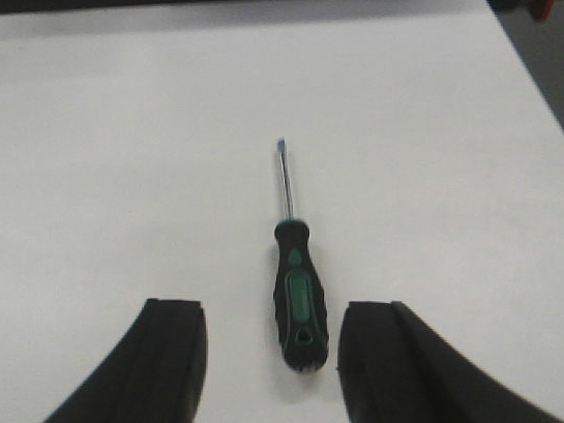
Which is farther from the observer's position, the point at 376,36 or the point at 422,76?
the point at 376,36

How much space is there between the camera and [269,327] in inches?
12.99

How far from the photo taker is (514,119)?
44.5 cm

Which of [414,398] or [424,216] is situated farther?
[424,216]

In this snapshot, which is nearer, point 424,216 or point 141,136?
point 424,216

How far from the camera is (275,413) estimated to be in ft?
0.963

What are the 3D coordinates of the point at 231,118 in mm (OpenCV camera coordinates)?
(-47, -87, 476)

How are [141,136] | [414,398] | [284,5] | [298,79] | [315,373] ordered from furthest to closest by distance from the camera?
1. [284,5]
2. [298,79]
3. [141,136]
4. [315,373]
5. [414,398]

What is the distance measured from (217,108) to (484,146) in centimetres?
24.1

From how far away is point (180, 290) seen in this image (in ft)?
1.164

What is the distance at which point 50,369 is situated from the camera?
32.3cm

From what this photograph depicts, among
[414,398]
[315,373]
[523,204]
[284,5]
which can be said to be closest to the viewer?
[414,398]

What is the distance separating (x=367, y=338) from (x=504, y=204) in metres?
0.325

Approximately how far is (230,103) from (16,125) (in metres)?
0.206

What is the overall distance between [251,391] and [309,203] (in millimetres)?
153

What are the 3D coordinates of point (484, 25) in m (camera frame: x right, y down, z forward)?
(0.214, -0.198, 0.546)

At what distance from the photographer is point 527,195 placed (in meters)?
0.389

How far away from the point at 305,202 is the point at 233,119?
0.125 meters

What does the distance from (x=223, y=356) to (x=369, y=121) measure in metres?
0.248

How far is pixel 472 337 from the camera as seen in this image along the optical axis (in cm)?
31.7

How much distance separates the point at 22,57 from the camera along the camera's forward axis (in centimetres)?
57.0

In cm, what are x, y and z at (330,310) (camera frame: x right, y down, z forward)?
(3.1, 6.4, 33.5)

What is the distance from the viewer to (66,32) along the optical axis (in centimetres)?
60.0
